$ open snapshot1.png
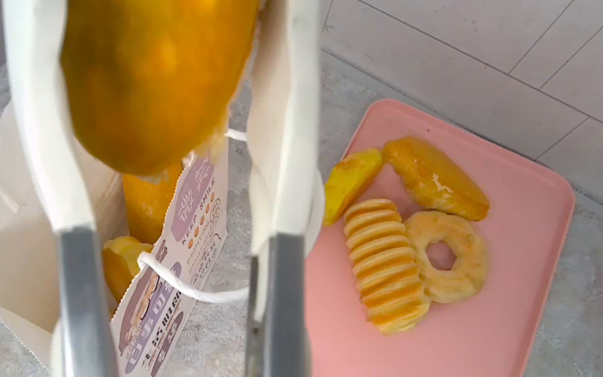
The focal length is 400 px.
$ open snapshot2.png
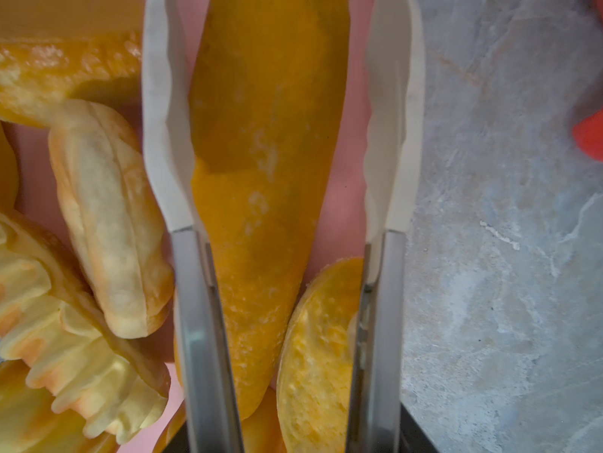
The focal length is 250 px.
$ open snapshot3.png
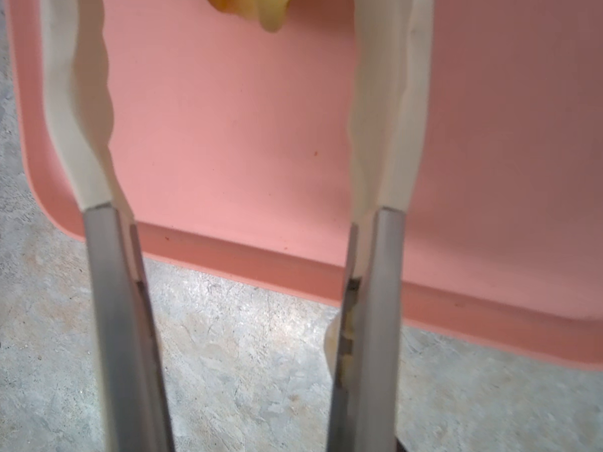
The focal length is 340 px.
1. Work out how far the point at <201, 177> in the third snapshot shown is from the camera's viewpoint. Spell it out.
One hundred forty-five millimetres
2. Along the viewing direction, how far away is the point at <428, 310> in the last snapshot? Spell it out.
One hundred thirty-four millimetres
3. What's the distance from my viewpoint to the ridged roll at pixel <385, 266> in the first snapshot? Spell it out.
Four hundred sixty-eight millimetres
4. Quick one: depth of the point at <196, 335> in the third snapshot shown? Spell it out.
One hundred seventy-two millimetres
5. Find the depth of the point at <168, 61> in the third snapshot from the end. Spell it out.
Eighty-one millimetres
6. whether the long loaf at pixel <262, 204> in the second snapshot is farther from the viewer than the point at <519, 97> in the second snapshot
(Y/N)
N
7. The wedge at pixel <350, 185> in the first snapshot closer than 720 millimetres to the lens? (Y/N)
Y
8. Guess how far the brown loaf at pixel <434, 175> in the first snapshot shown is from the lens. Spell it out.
Five hundred twenty-three millimetres
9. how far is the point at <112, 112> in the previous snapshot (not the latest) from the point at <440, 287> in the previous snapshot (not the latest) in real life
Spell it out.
One hundred eighty-six millimetres
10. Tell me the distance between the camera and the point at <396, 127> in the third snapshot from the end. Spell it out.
Six hundred seventeen millimetres
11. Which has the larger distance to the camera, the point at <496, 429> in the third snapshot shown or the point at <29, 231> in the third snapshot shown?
The point at <29, 231> in the third snapshot shown
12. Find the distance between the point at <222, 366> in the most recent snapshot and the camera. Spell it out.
One hundred seventy-three millimetres
